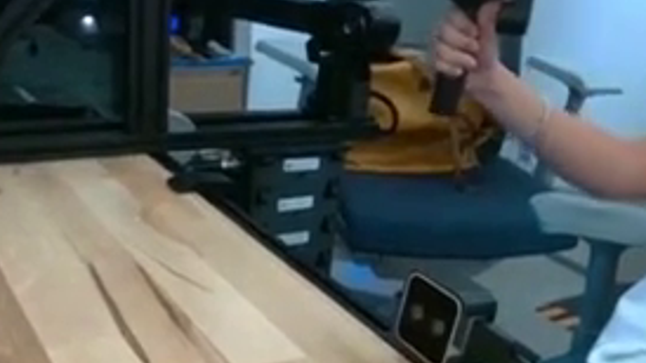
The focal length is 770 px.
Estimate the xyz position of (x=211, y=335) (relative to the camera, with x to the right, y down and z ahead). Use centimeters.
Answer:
(-6.5, 8.9, 42.9)

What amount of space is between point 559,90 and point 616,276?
918 millimetres

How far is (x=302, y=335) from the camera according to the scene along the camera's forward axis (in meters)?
0.44

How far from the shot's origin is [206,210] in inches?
24.60

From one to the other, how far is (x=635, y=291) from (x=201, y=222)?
55.5 cm

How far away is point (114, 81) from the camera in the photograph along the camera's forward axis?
0.77m

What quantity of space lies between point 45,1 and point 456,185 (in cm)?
114.6

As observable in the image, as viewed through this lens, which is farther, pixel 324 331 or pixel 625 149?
pixel 625 149

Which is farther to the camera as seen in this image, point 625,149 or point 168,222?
point 625,149

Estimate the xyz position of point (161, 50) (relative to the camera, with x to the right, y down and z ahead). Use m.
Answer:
(-0.155, -0.123, 0.743)

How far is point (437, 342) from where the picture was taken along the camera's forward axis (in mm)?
403

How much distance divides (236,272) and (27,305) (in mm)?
141

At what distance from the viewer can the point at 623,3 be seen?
135.15 inches

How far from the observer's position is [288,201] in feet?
2.83

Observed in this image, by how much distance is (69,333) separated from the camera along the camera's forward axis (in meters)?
0.41

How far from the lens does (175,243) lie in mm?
552

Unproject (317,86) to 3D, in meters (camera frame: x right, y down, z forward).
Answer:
(-0.009, -0.107, 0.902)

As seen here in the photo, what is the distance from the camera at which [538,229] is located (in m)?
1.51

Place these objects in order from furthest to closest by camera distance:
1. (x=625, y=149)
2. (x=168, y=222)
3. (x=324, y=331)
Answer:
(x=625, y=149)
(x=168, y=222)
(x=324, y=331)

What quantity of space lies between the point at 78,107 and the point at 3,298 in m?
0.38

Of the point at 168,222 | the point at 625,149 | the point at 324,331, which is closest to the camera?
the point at 324,331

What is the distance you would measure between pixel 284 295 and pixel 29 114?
16.08 inches
